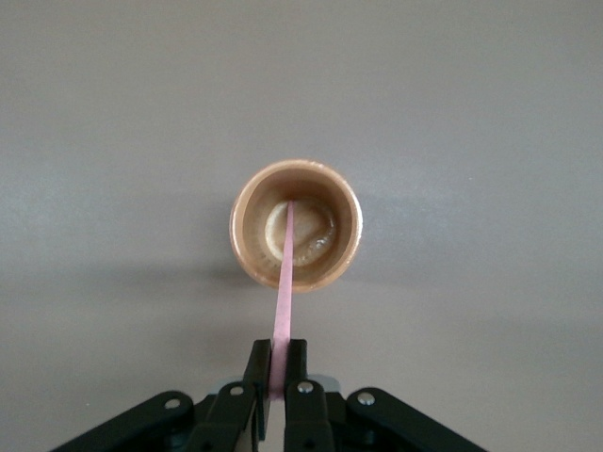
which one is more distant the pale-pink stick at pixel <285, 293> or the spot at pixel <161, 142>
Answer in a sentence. Comparing how far the pale-pink stick at pixel <285, 293> and the spot at pixel <161, 142> are from the camera, the farther is the spot at pixel <161, 142>.
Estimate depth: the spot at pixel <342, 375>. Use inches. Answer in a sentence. Judging by eye, the spot at pixel <342, 375> is 13.4 inches from the camera.
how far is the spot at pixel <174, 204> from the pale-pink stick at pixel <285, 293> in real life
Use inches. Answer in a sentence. The distance separating the pale-pink stick at pixel <285, 293> and the spot at pixel <174, 204> is roughly 8.1 inches.
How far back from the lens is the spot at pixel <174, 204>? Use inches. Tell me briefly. The depth of the spot at pixel <174, 204> is 13.6 inches.
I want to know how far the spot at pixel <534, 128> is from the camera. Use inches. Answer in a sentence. Measured from the camera, the spot at pixel <534, 128> is 13.6 inches away.
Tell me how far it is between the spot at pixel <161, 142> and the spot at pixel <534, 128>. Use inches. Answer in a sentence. From the spot at pixel <161, 142> to the spot at pixel <534, 128> it is 14.0 inches.
